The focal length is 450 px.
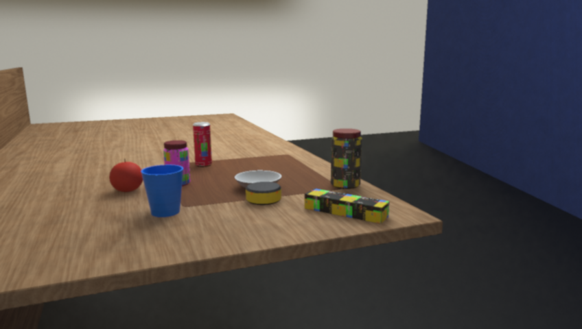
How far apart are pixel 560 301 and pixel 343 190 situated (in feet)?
5.42

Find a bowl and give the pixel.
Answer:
(257, 177)

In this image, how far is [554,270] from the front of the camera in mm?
2489

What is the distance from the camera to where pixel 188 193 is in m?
1.15

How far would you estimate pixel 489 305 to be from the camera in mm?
2152

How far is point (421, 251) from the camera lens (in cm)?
272.5

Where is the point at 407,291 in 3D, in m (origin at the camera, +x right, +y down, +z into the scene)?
(0.584, 0.639, 2.277)

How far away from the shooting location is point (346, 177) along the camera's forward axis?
1164 millimetres

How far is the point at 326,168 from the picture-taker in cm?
138.9

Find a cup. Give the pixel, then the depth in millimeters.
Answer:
(163,189), 963 millimeters

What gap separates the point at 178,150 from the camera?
46.47 inches

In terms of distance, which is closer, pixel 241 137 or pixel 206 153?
pixel 206 153

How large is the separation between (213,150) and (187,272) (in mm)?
904

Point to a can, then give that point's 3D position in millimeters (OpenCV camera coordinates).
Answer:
(202, 144), at (-270, -62, 1388)

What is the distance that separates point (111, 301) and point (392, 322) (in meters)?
1.33

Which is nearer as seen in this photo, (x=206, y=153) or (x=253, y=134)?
(x=206, y=153)

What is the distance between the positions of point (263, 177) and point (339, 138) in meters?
0.24

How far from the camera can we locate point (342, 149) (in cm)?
114.8

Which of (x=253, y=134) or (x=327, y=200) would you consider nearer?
(x=327, y=200)

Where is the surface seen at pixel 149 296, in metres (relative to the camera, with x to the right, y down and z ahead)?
(-0.698, 0.654, 2.245)
